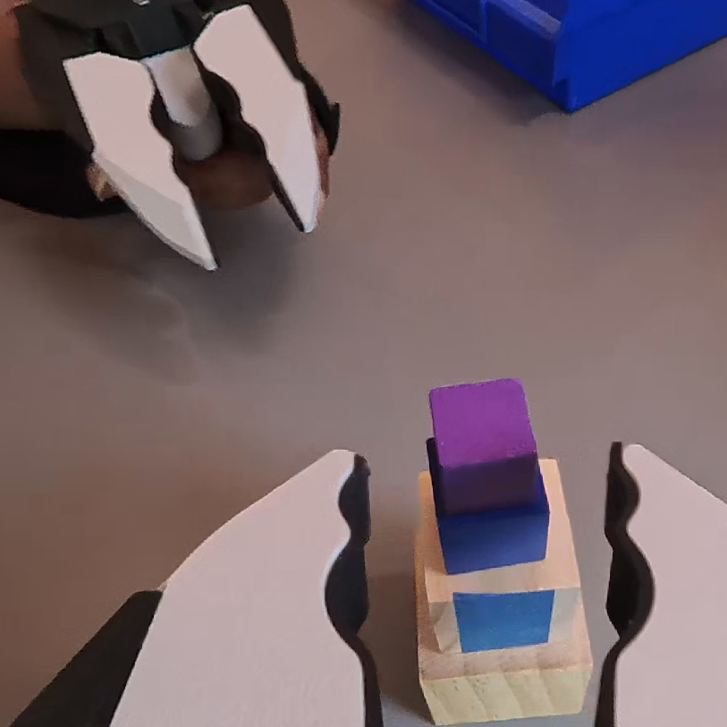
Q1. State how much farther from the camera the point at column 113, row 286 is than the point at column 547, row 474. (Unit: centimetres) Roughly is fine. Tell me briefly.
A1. 22 cm farther.

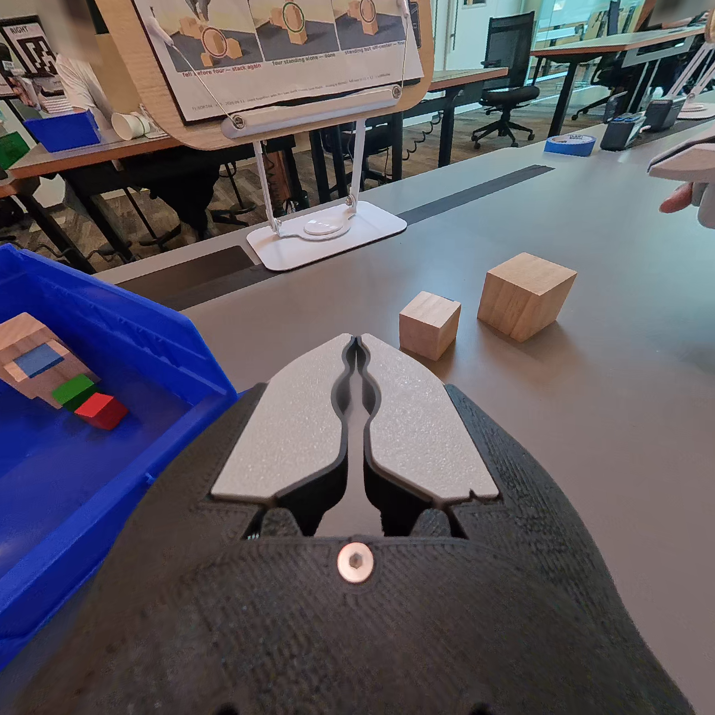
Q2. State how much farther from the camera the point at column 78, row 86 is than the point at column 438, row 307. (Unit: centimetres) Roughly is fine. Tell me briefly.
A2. 100 cm farther.

